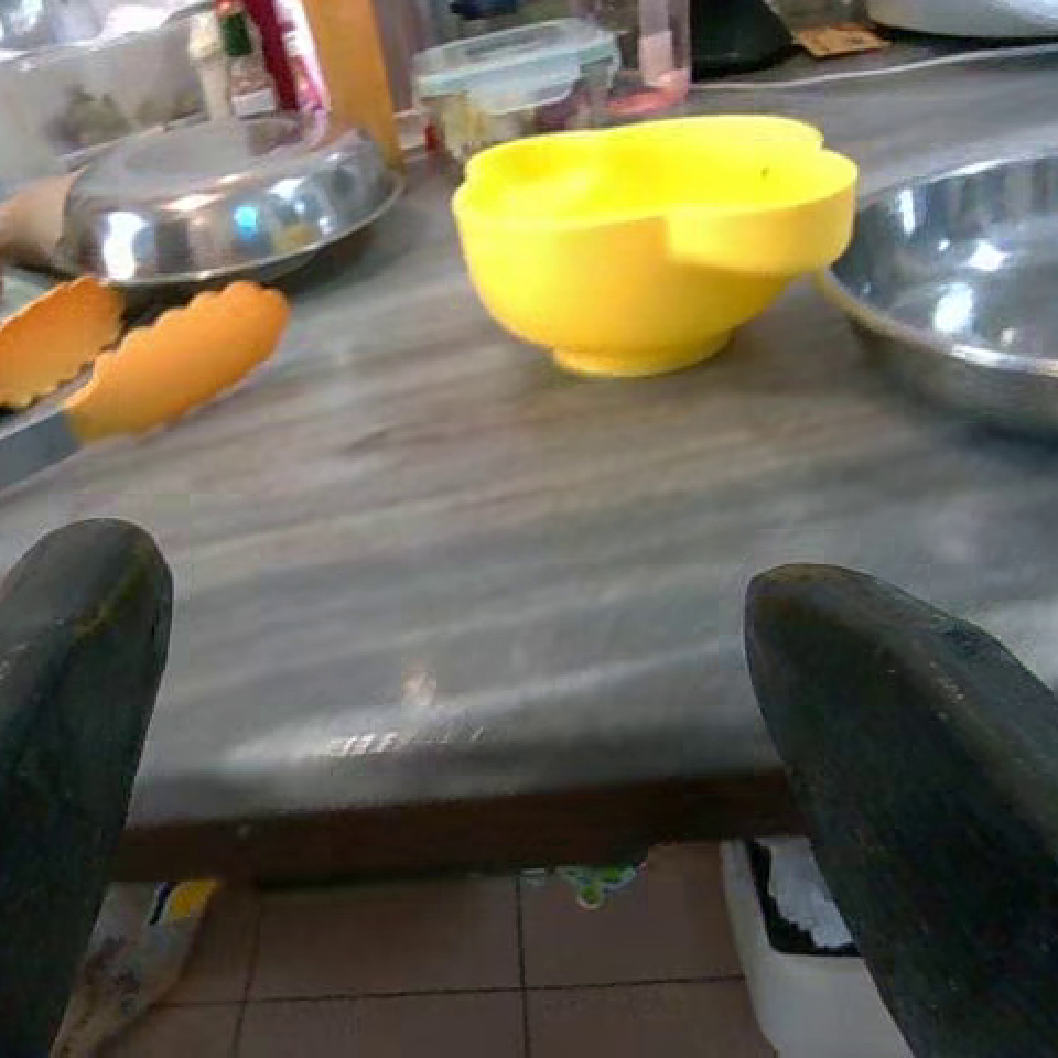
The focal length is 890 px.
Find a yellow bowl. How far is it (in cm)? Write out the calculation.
Location: (655, 230)
Edge pixels: (468, 271), (851, 223)
Size in the image = sqrt((851 - 468)^2 + (271 - 223)^2) = 386 px
Actual size ≈ 10.3 cm
Distance from the camera = focal length * actual size / size in the image = 890 * 10.3 / 386 = 23.7 cm
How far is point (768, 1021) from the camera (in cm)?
75.7
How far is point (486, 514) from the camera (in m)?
0.215
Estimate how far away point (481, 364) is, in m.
0.282
